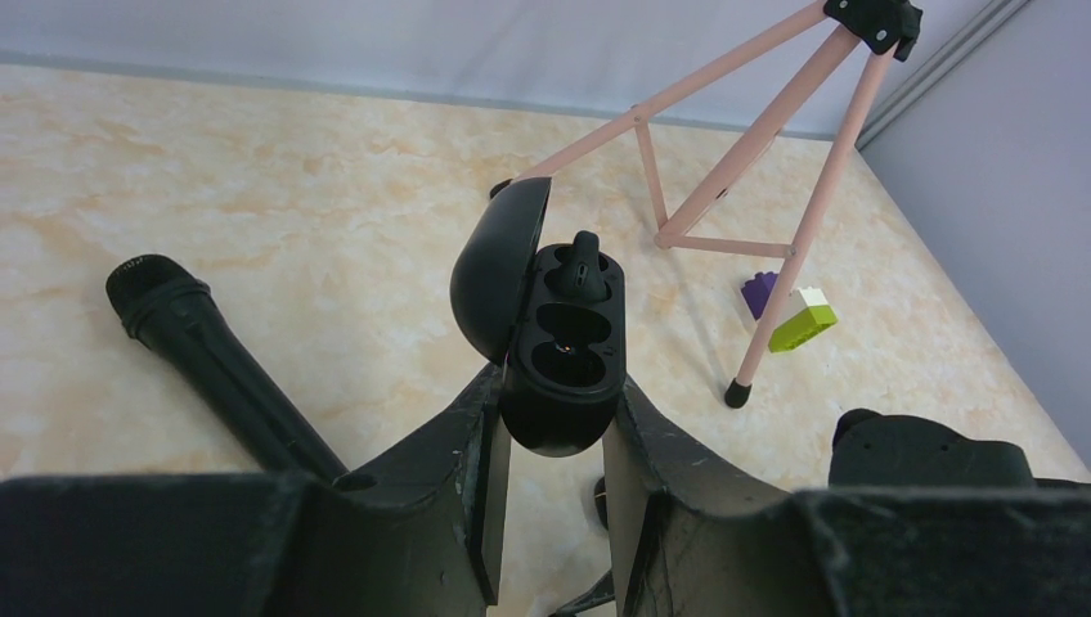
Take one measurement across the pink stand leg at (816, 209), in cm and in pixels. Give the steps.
True span ≈ 29.7 cm
Endpoints: (733, 407), (881, 56)
Span in the image = √((881 - 733)² + (407 - 56)²) = 381 px
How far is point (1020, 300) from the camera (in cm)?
78.6
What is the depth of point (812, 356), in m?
0.595
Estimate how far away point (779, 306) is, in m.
0.455
